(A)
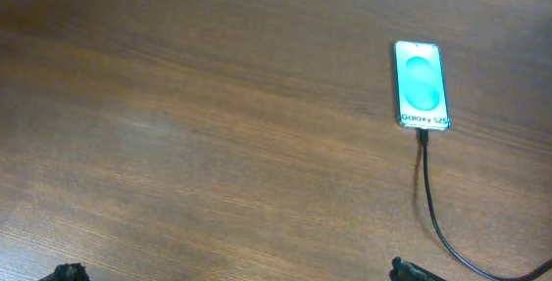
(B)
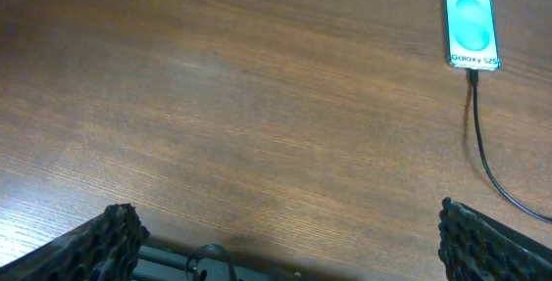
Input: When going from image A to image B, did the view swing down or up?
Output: down
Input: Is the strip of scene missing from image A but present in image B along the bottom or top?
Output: bottom
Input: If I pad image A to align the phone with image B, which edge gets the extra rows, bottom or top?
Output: bottom
